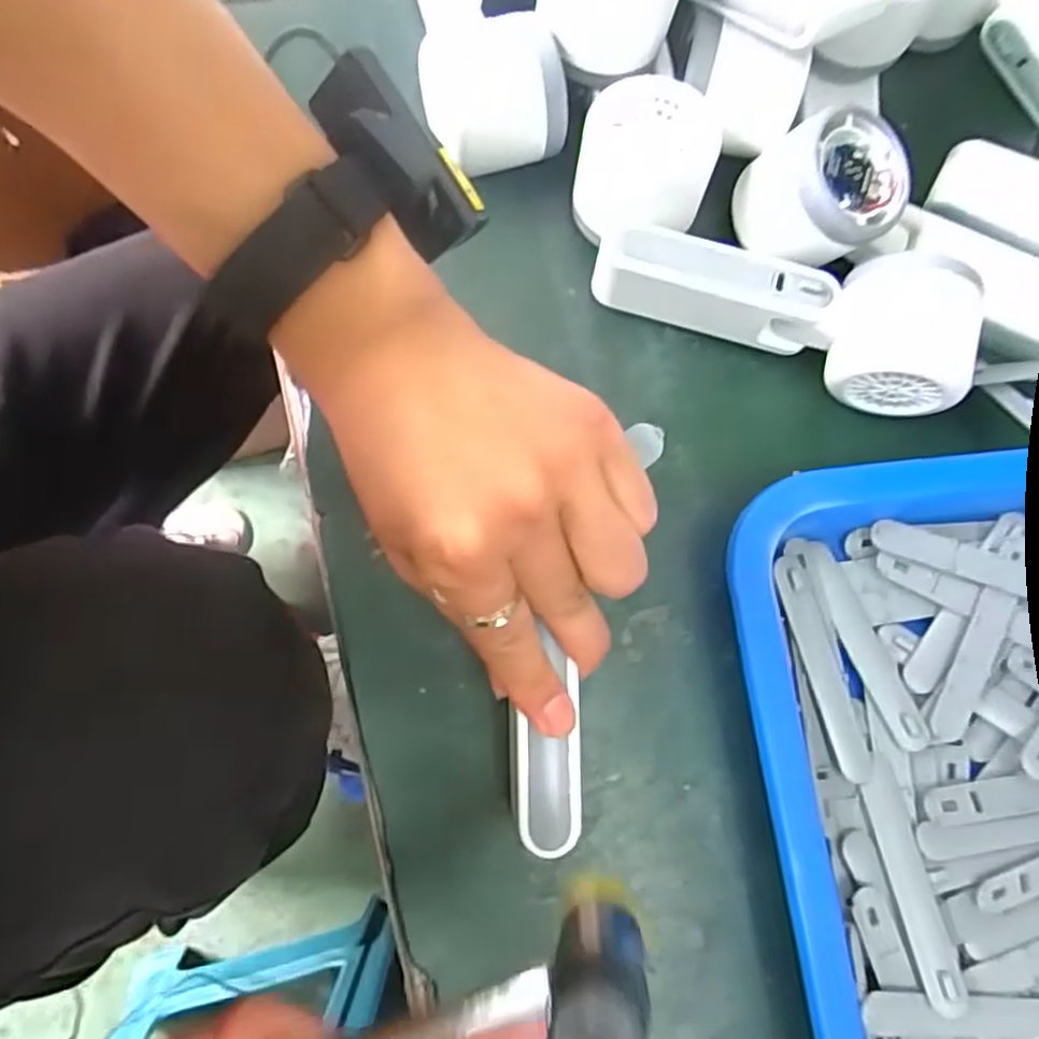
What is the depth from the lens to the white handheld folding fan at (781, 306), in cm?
32.5
